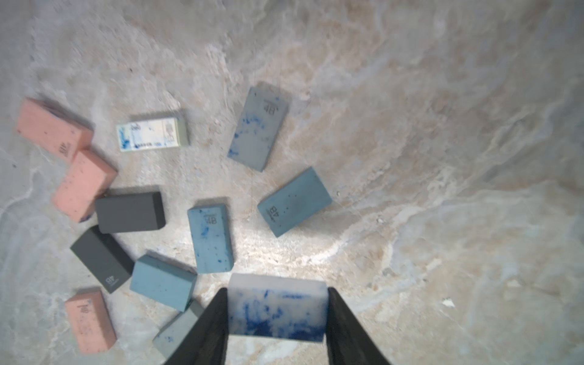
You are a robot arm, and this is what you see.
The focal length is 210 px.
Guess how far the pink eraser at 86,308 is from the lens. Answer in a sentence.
The range from the camera to the pink eraser at 86,308 is 15.8 cm.
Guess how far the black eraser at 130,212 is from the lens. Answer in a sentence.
The range from the camera to the black eraser at 130,212 is 14.4 cm.
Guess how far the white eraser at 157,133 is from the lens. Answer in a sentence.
The range from the camera to the white eraser at 157,133 is 13.1 cm.
